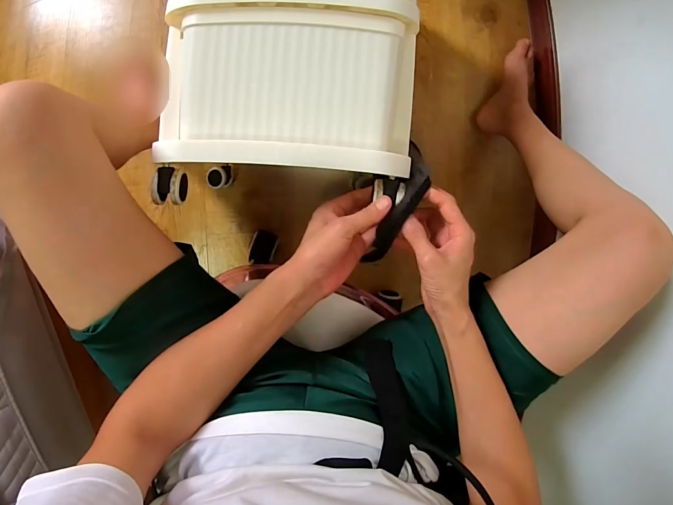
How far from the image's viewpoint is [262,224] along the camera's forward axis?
744 mm

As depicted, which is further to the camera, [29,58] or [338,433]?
[29,58]

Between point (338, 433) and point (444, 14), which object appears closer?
point (338, 433)

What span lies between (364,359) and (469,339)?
0.122 m

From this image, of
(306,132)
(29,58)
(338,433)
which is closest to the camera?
(338,433)

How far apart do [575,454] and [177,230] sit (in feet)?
2.897

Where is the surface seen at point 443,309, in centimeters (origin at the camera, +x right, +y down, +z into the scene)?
(10.7, 5.5, 38.3)

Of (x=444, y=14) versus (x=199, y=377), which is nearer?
(x=199, y=377)

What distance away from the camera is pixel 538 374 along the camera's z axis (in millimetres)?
379

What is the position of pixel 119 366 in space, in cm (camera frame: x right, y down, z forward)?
(-21.6, 11.0, 34.0)

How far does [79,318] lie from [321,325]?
295 millimetres

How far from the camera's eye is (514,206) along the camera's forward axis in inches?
30.16

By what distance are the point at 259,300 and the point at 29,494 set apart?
27.7cm

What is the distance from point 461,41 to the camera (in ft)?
2.298

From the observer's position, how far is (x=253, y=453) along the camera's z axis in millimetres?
306

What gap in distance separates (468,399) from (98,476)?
342mm

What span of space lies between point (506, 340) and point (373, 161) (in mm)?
234

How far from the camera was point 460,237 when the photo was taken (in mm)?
392

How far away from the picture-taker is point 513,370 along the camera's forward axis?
0.383m

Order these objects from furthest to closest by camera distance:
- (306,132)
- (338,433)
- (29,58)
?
(29,58) > (306,132) > (338,433)

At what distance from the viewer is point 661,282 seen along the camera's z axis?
32.4 centimetres

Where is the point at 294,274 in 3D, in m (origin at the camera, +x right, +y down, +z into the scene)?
(-0.041, 0.022, 0.384)

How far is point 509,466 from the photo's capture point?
324 millimetres
